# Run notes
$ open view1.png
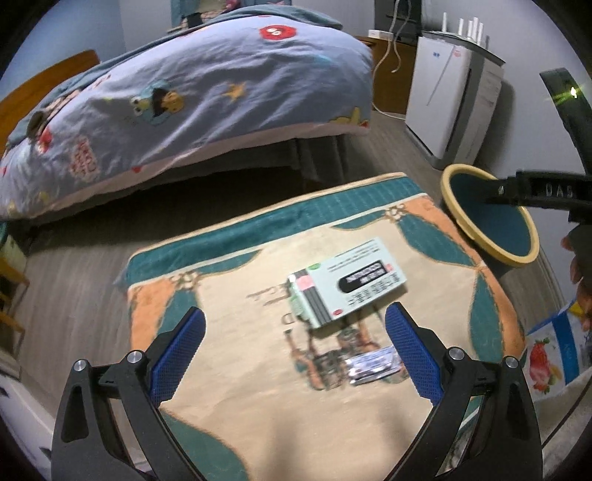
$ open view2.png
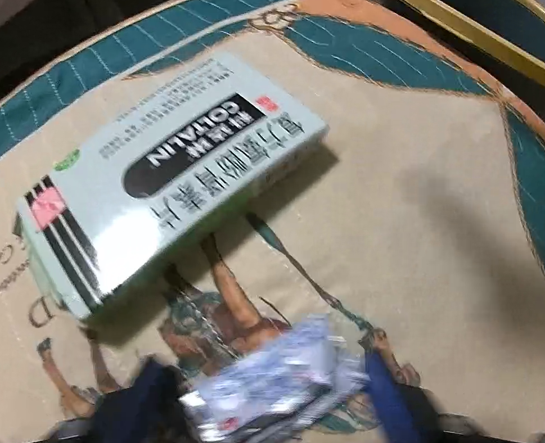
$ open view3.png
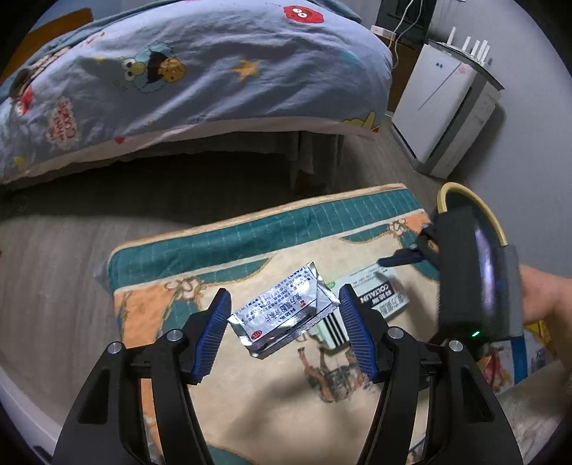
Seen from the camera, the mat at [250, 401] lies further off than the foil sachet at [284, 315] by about 0.08 metres.
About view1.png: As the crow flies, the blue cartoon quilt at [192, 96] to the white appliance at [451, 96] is 0.87 metres.
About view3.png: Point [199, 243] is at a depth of 0.26 metres.
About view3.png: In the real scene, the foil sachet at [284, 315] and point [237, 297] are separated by 0.15 metres, point to point.
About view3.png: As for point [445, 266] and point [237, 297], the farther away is point [237, 297].
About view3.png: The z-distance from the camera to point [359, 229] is 0.32 metres.
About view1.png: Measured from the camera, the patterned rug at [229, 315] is 0.25 metres away.
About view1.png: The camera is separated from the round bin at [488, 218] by 0.42 metres.
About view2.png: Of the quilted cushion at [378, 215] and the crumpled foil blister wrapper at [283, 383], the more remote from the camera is the quilted cushion.
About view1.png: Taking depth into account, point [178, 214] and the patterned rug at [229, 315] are 0.55 metres apart.
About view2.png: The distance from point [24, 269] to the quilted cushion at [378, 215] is 0.16 metres.
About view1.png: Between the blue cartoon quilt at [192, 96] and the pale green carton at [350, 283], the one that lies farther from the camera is the blue cartoon quilt.
